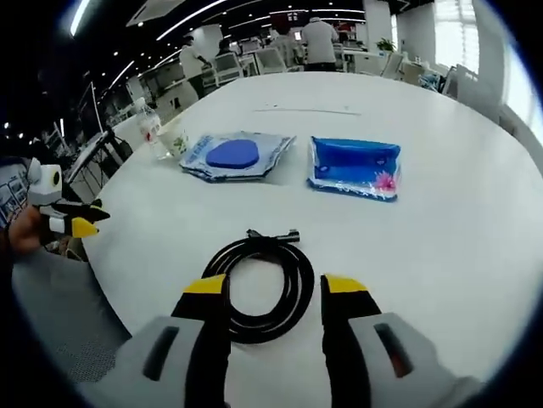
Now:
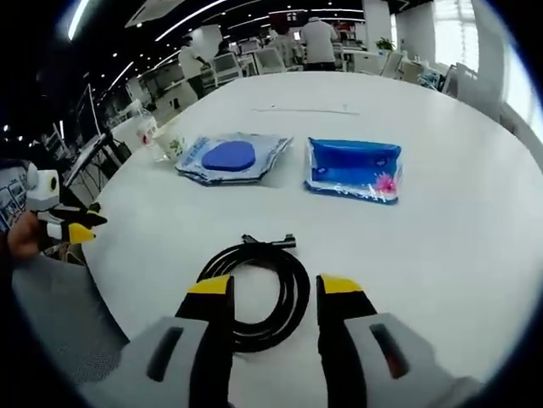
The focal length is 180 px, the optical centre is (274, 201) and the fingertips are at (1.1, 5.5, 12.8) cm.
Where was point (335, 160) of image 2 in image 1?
[337, 158]
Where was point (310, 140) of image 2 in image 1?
[313, 139]
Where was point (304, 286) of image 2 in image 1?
[308, 279]
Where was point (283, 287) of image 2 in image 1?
[288, 281]
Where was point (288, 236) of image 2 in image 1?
[291, 231]
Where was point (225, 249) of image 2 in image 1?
[231, 243]
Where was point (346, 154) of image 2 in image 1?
[348, 153]
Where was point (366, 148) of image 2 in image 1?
[365, 147]
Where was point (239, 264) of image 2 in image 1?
[244, 258]
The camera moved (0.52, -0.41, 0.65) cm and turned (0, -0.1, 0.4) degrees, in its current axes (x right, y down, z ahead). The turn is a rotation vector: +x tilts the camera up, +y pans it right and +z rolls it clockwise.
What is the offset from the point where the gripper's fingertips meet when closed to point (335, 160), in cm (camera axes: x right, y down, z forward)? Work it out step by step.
Same point in image 1: (337, 158)
Lens distortion: small
Without the rotation = (337, 158) rotated by (0, 0.1, -0.4) degrees = (337, 158)
Parallax in x = 337 − 335 = 2 px, too small to triangulate
Depth by eye ≈ 22.5 cm
Right of the camera ≈ 8.1 cm
Down from the camera ≈ -5.4 cm
From the fingertips = (right, down, depth) − fingertips = (8.1, -5.4, 22.5) − (1.1, 5.5, 12.8) = (7.0, -10.9, 9.7) cm
Between the fingers? no
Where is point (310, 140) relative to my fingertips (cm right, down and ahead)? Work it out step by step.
Same point in image 1: (313, 139)
Lens distortion: small
Without the rotation = (313, 139) rotated by (0, 0.1, -0.4) degrees = (313, 139)
Parallax in x = 313 − 310 = 3 px, too small to triangulate
Depth by eye ≈ 22.8 cm
Right of the camera ≈ 4.9 cm
Down from the camera ≈ -8.1 cm
From the fingertips = (right, down, depth) − fingertips = (4.9, -8.1, 22.8) − (1.1, 5.5, 12.8) = (3.8, -13.6, 10.0) cm
Between the fingers? no
